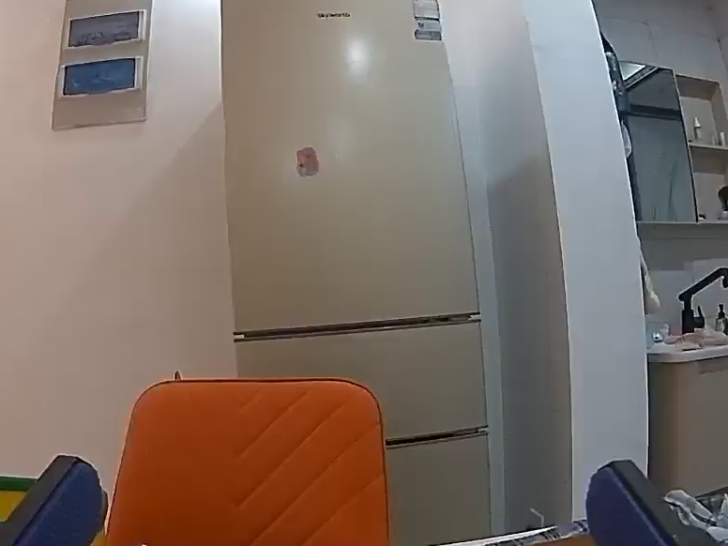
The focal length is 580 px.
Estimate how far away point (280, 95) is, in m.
1.204
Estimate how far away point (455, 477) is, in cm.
118.3
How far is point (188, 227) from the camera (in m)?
1.667
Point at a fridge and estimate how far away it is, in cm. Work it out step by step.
Pixel: (350, 237)
Endpoints: (231, 271), (473, 256)
Apparent size = √((473 - 231)² + (271 - 256)²) = 242 px
Physical size ≈ 51.4 cm
Distance from the camera = focal length × physical size / apparent size = 580 × 51.4 / 242 = 123.2 cm
